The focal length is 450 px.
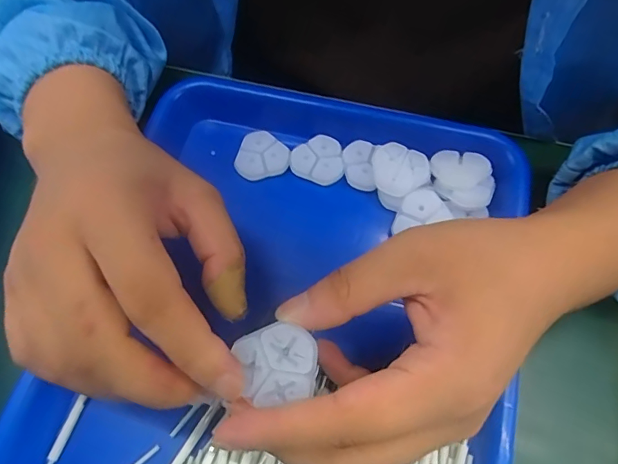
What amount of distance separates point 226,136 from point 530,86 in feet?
0.655

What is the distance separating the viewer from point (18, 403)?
0.763 ft

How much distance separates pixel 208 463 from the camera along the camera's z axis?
9.15 inches

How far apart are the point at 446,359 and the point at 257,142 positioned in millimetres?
206

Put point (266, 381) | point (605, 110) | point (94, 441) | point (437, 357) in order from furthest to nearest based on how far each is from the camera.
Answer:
point (605, 110) > point (94, 441) > point (266, 381) > point (437, 357)

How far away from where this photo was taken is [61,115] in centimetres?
24.0

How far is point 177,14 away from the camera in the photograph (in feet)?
1.086

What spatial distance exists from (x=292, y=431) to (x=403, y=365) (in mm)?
46

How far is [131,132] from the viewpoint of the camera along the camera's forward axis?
0.239m

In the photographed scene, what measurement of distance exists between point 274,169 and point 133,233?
145mm

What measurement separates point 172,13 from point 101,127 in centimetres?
14.2

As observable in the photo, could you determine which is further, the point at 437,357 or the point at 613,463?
the point at 613,463

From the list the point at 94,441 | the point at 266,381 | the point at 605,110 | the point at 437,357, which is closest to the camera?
the point at 437,357

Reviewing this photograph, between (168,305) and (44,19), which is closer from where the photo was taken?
(168,305)

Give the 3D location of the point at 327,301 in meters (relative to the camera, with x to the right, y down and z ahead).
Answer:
(0.008, 0.028, 0.182)

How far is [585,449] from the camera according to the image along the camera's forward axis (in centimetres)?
25.8

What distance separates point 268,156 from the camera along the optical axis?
309 millimetres

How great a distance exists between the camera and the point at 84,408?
25.3 centimetres

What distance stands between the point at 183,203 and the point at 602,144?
0.220 metres

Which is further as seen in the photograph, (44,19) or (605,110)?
(605,110)

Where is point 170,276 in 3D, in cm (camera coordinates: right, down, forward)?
(-5.3, 1.7, 17.2)

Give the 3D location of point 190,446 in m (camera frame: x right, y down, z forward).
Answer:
(-0.063, 0.114, 0.240)

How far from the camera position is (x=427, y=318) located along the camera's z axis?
174 millimetres
